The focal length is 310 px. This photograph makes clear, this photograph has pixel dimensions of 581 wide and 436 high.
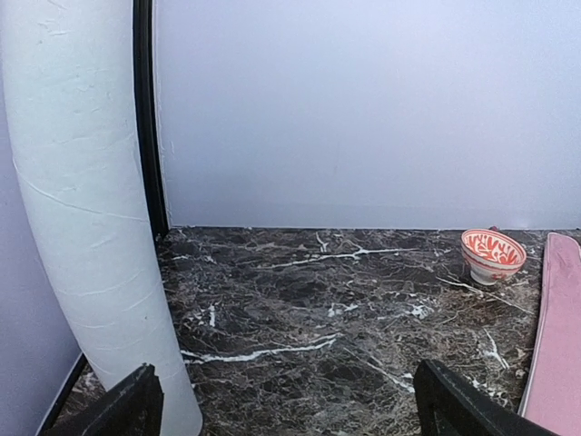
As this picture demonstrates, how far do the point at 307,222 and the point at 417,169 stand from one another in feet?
0.81

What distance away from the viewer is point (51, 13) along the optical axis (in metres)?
0.08

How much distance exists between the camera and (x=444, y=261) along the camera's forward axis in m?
0.48

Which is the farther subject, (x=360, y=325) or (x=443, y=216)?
(x=443, y=216)

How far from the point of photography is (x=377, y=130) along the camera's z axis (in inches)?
21.73

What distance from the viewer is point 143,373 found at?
0.273ft

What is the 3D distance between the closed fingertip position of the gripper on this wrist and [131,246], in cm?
9.8

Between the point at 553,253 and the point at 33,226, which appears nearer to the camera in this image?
the point at 33,226

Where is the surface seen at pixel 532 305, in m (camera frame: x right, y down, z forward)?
(0.378, 0.131, 0.354)

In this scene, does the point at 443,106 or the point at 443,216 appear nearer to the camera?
the point at 443,106

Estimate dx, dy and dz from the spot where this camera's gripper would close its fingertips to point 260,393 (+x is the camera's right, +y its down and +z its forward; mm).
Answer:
(-23, 113, 175)

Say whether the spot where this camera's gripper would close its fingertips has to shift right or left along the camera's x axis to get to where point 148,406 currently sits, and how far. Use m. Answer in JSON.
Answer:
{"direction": "left", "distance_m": 0.045}

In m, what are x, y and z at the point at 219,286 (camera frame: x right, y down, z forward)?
(-0.089, 0.093, 0.422)

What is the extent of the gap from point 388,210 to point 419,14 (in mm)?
398

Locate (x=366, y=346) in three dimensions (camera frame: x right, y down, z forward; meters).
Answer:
(0.094, 0.143, 0.323)

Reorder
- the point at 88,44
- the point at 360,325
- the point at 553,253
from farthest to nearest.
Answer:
1. the point at 553,253
2. the point at 360,325
3. the point at 88,44

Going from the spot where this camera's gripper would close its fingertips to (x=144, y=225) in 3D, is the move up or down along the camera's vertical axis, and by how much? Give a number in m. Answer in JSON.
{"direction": "up", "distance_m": 0.051}

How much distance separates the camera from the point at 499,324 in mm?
331

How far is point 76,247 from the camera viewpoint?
0.12m

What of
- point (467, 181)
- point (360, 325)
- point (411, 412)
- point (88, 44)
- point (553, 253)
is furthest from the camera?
point (467, 181)

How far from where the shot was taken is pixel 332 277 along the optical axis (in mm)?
447

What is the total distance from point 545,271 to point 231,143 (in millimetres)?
625

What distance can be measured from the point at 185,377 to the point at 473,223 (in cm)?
66.5

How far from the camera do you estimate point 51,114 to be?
93 millimetres

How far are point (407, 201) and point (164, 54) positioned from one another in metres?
0.56

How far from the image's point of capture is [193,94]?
1.742ft

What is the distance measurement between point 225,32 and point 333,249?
0.43 meters
